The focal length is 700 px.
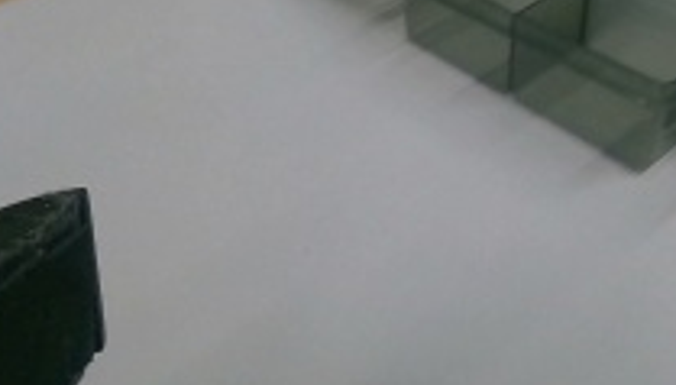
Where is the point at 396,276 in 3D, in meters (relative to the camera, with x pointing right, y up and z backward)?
(0.020, -0.028, -0.234)

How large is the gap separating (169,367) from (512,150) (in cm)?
14.5

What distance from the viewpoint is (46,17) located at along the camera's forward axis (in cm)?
37.2

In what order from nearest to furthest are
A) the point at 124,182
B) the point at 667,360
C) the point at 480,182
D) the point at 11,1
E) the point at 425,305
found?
the point at 667,360
the point at 425,305
the point at 480,182
the point at 124,182
the point at 11,1

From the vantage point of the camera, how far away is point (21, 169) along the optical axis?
11.51 inches

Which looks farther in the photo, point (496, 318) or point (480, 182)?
point (480, 182)

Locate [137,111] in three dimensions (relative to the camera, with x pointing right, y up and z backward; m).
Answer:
(-0.087, 0.035, -0.310)

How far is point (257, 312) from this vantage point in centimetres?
23.1

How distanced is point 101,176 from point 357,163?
102mm

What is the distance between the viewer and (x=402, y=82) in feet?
0.992

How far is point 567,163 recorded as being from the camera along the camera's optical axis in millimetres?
260

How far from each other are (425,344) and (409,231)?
0.147ft

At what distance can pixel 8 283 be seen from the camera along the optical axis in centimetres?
6.9

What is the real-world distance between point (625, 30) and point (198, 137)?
17.9cm

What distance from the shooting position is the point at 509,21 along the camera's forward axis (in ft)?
0.839

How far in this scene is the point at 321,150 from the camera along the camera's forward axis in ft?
0.916

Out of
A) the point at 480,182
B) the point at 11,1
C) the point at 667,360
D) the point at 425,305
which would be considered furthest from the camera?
the point at 11,1

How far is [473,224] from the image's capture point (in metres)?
0.245

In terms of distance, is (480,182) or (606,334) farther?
(480,182)

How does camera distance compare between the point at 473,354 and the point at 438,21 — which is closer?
the point at 473,354

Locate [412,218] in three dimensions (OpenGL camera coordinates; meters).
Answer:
(0.027, -0.009, -0.250)

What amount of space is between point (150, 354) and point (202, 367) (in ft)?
0.060

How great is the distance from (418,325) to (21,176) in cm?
17.4
